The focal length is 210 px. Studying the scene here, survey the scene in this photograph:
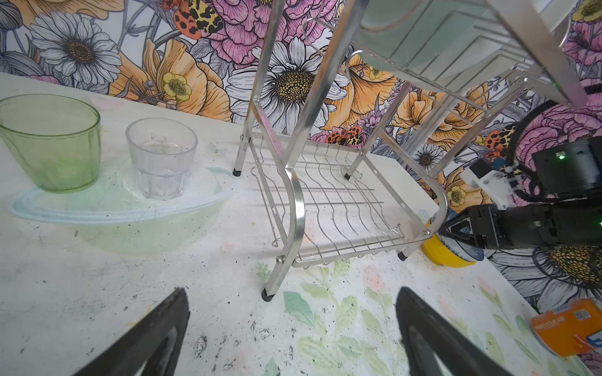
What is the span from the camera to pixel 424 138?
0.826 m

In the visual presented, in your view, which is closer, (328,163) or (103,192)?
(103,192)

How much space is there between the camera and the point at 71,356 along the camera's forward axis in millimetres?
182

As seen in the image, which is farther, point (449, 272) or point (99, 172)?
point (449, 272)

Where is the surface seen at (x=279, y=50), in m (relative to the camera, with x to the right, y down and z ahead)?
(-0.033, -0.295, 0.512)

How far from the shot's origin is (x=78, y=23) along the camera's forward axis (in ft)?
1.271

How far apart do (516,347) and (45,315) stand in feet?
2.274

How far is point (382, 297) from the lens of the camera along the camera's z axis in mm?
354

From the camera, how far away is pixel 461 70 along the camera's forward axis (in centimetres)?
20.4

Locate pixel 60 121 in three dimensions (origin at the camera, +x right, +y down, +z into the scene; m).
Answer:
(-0.298, -0.071, 0.270)

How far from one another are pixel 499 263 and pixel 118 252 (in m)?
0.902

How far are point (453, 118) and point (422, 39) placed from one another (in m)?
0.749

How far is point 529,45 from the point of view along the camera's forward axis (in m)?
0.142

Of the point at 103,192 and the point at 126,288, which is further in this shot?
the point at 103,192

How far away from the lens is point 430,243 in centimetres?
45.9

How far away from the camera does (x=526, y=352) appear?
0.395 meters

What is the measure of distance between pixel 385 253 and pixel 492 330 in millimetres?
227
